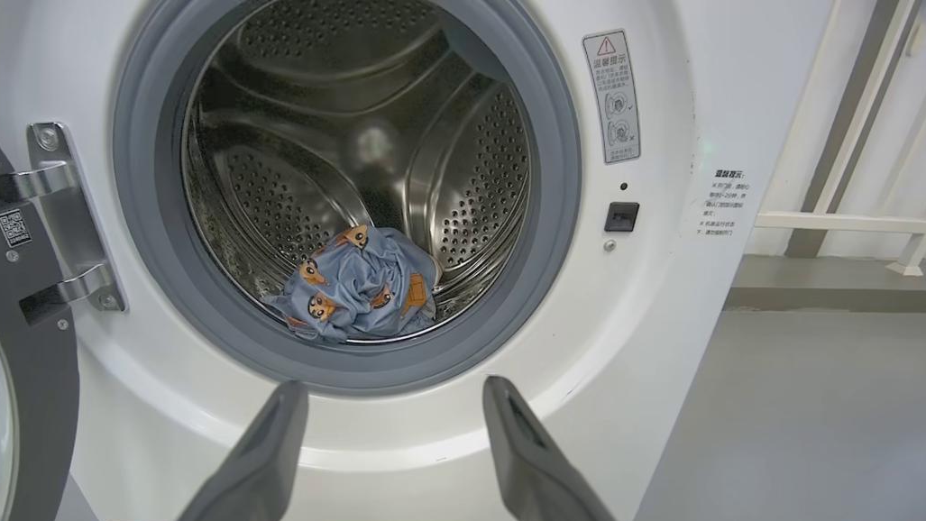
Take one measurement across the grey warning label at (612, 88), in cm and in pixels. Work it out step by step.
Physical span ≈ 8.2 cm
Edges: (602, 33), (627, 161)
Apparent span = √((627 - 602)² + (161 - 33)²) = 130 px
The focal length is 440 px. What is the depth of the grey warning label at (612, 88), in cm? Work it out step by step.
Depth = focal length × physical span / apparent span = 440 × 8.2 / 130 = 27.8 cm
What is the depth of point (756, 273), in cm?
122.2
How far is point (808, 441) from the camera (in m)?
0.73
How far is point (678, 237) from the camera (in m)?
0.31
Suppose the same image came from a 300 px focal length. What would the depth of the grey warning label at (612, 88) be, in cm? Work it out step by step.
Depth = focal length × physical span / apparent span = 300 × 8.2 / 130 = 18.9 cm
